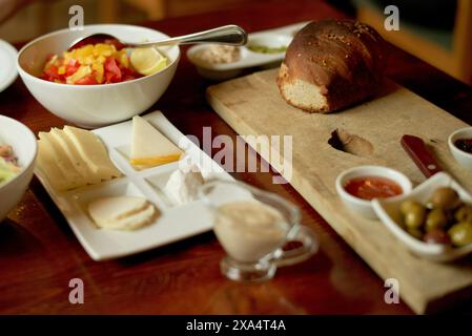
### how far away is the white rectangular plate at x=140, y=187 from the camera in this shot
roughly 1.166 m

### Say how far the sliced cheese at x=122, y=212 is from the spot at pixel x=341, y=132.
roughly 0.319 m

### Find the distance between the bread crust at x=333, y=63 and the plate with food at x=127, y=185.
roughly 0.320 m

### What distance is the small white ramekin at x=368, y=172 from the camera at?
roughly 1.140 m

